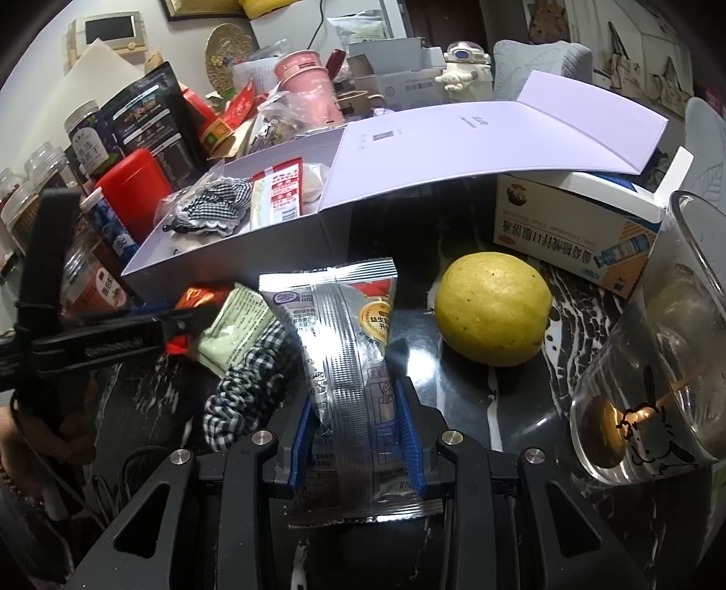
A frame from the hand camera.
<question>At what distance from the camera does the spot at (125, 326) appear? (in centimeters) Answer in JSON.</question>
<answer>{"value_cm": 10.5}</answer>
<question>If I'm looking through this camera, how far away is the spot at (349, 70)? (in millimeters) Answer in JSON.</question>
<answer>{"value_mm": 454}</answer>
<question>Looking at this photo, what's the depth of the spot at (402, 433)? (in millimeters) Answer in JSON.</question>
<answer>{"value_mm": 87}</answer>
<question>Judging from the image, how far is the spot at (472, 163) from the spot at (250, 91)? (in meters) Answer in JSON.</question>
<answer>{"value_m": 0.488}</answer>
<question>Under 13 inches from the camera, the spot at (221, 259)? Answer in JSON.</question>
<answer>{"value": true}</answer>
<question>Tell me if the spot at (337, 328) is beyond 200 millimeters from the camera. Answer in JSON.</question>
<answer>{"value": false}</answer>
